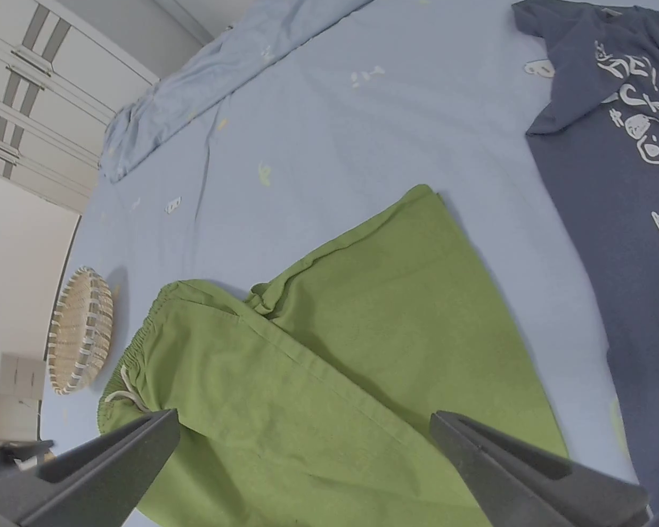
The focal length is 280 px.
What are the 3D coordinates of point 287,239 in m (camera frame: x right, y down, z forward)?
(-0.046, -0.027, 0.305)

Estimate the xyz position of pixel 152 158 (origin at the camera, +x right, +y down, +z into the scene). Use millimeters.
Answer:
(-482, -300, 650)

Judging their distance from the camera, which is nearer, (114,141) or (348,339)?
(348,339)

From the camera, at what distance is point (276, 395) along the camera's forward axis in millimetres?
226

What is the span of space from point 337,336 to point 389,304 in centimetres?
5.0

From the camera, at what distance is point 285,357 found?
23.1cm

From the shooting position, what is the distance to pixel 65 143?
1.099m

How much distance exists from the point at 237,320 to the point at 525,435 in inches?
10.16

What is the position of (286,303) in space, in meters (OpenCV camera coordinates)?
(-0.038, 0.036, 0.246)

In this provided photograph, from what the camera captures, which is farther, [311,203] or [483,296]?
[311,203]

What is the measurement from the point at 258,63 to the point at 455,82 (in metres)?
0.428

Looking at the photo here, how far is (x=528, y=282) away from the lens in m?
0.184

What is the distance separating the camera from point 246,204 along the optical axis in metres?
0.363

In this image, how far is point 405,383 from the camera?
193 mm

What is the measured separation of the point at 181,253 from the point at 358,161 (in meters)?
0.298

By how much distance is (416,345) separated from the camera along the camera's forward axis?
0.657 feet

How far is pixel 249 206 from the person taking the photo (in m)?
0.357

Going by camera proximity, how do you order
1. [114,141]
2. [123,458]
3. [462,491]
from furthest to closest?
[114,141]
[462,491]
[123,458]

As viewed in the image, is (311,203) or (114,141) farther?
(114,141)

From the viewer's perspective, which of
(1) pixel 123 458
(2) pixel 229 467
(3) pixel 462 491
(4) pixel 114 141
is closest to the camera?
(1) pixel 123 458

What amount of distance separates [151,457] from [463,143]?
0.315 meters

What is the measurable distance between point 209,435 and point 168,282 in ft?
0.854

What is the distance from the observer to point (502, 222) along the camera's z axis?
0.209 meters
